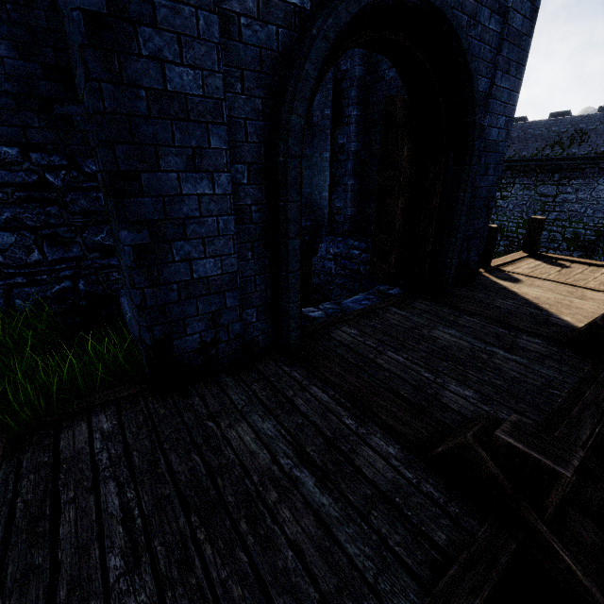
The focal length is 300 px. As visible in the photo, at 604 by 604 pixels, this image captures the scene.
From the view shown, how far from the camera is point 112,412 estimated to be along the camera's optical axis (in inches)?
110

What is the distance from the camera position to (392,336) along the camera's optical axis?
414 centimetres

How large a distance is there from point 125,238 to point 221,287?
0.94 metres

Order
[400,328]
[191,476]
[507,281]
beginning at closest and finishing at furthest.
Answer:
[191,476]
[400,328]
[507,281]

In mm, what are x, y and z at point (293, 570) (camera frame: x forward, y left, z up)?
(1671, 50, -1486)

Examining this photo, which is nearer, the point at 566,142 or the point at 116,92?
the point at 116,92

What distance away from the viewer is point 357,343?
396 cm

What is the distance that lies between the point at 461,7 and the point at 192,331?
5189 millimetres

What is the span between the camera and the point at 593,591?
159 centimetres

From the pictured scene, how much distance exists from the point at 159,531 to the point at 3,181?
15.3ft

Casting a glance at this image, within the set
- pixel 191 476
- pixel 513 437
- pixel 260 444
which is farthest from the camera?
pixel 260 444

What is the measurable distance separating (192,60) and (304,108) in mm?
959

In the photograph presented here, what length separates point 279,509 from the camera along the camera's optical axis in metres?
1.98

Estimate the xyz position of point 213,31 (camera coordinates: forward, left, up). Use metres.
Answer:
(2.34, 0.68, 2.09)

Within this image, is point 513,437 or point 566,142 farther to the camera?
point 566,142

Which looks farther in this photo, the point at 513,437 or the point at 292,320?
the point at 292,320

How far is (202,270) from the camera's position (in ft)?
9.43

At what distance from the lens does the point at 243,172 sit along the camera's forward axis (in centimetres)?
286

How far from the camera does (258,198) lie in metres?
3.03

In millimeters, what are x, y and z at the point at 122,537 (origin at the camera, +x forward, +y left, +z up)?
(1822, 1085, -1421)

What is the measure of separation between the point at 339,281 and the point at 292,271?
4.84 metres

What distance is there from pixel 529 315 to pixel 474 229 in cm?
188

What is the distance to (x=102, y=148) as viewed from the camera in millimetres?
2203
